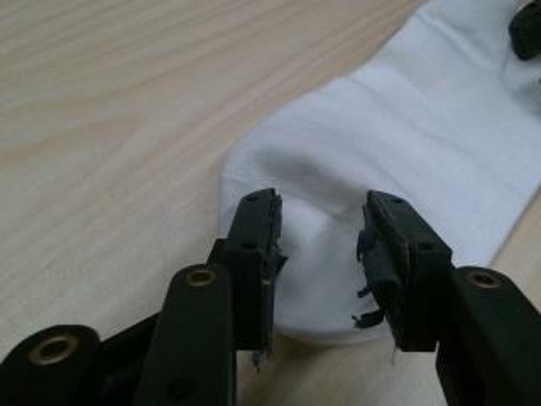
When point x=114, y=73 and point x=416, y=301 are compared by camera distance, the farther is point x=114, y=73.
In the comparison between point x=227, y=264 and point x=535, y=281, the closer to the camera is point x=227, y=264.
Seen from the camera, of point x=247, y=237 and the sock at x=413, y=137 the further one is the sock at x=413, y=137.
Relative to the camera, point x=63, y=254 sits at a depth of 11.0 cm.
Looking through the camera, point x=76, y=102 is about 13.6 cm away.
